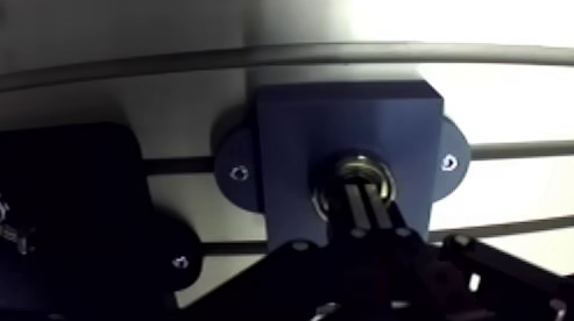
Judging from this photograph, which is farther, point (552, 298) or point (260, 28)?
point (260, 28)

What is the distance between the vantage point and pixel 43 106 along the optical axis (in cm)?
19.3

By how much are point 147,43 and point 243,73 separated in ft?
0.145

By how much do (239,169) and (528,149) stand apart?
0.495 feet

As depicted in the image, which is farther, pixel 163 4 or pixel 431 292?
pixel 163 4

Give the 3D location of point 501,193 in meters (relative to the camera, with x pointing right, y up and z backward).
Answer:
(0.114, -0.018, -0.219)

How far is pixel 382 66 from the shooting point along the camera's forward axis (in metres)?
0.188

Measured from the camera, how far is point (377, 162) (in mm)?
177

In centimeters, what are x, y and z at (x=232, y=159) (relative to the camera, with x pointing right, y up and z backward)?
(-2.4, 0.0, -19.7)

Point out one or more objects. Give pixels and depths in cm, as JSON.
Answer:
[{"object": "blue housing", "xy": [290, 128], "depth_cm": 17.4}, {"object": "bearing", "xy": [354, 163], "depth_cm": 17.6}]

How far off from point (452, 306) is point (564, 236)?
19.3 cm

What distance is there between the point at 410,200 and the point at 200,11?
0.119 meters

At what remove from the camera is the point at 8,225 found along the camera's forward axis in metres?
0.210

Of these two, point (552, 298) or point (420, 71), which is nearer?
point (552, 298)

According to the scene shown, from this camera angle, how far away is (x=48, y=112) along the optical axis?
0.195 m

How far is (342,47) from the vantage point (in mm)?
189

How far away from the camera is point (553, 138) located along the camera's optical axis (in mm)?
204

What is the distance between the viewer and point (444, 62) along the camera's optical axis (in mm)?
189
